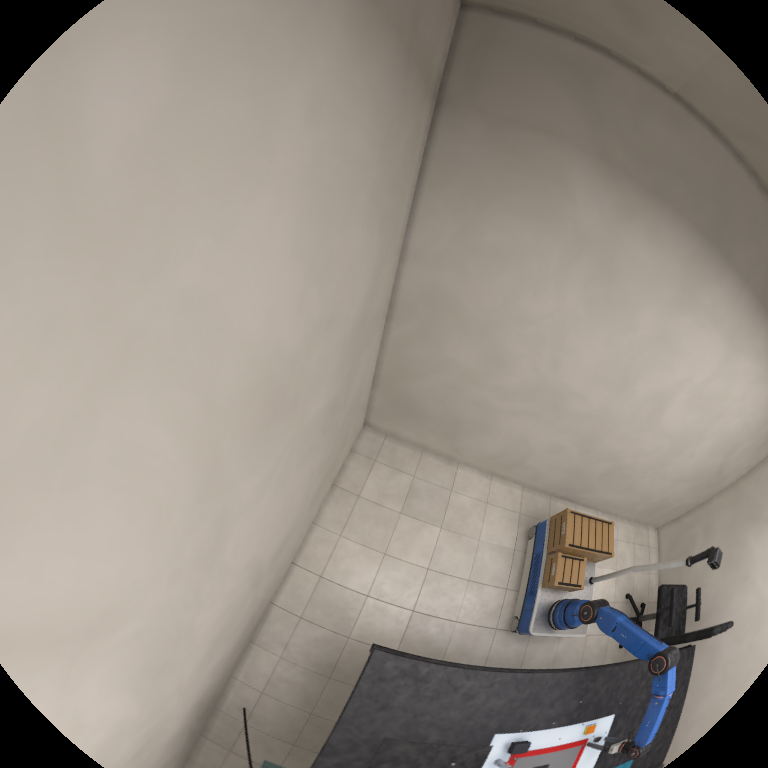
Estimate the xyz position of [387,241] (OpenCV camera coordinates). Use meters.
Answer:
(0.012, -0.505, 0.930)

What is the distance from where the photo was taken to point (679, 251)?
62.0 cm

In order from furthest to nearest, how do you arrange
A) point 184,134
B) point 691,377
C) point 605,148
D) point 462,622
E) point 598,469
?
point 598,469
point 462,622
point 691,377
point 605,148
point 184,134

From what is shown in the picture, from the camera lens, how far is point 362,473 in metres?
1.928

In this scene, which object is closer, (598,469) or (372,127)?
(372,127)

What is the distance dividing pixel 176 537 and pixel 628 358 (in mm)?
1751

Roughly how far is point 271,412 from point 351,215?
0.491 meters

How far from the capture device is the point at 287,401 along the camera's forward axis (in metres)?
0.680

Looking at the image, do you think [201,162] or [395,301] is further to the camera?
[395,301]

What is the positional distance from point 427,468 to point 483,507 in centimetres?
52.0

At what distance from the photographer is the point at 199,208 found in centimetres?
22.4

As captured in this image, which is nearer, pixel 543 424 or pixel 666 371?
pixel 666 371

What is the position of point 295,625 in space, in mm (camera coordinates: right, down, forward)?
(-509, 1389, 1180)

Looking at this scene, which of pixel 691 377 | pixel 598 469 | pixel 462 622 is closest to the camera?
pixel 691 377

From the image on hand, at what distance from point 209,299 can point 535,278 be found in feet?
3.806

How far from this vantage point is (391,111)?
47.0cm

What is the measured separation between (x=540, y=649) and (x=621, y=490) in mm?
1384

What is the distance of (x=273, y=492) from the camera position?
2.614 ft

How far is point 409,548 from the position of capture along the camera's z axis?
1.624m

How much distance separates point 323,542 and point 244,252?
170.4 centimetres

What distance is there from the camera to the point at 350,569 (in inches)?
58.25

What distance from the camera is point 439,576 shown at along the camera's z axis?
4.979ft

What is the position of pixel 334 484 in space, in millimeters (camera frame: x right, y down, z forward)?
(-335, 679, 1838)
